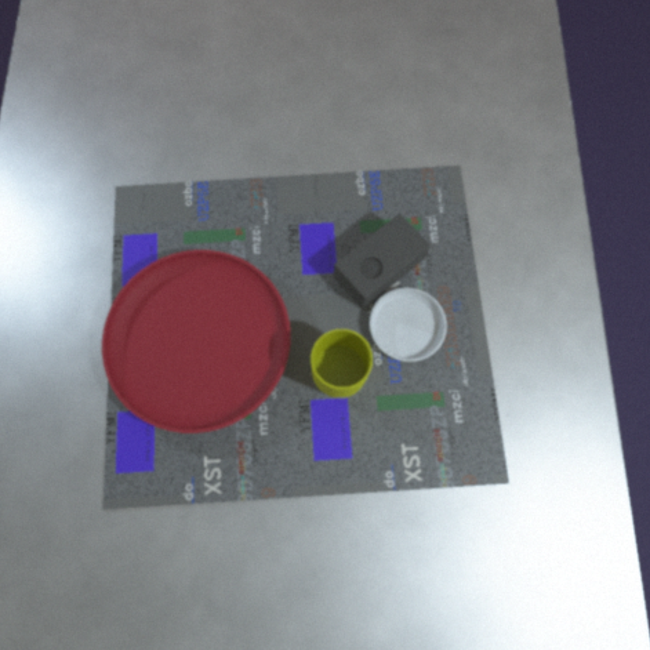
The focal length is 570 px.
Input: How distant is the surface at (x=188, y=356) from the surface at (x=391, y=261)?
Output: ~208 millimeters
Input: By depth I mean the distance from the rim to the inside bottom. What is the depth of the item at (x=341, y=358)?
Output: ~51 millimeters
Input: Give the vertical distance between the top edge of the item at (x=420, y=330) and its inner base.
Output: ~12 millimeters
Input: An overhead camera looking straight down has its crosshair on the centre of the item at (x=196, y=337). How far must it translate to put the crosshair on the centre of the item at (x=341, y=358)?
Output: ~135 millimeters
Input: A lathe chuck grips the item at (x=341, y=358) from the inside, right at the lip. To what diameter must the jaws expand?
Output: ~49 millimeters
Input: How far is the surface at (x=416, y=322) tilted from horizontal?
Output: ~0 deg
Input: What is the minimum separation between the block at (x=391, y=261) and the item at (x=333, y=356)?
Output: ~38 millimeters
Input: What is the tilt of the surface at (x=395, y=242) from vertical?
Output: ~90 deg
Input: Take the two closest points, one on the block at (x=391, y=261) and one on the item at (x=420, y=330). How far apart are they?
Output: ~5 millimeters
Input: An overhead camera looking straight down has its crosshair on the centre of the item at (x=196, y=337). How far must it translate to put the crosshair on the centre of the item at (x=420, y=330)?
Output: ~197 millimeters
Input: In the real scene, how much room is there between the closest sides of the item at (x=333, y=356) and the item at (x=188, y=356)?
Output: ~22 millimeters
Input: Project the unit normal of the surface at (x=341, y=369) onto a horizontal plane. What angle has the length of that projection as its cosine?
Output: ~90 deg
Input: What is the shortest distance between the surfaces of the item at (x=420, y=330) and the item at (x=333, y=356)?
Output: ~15 millimeters
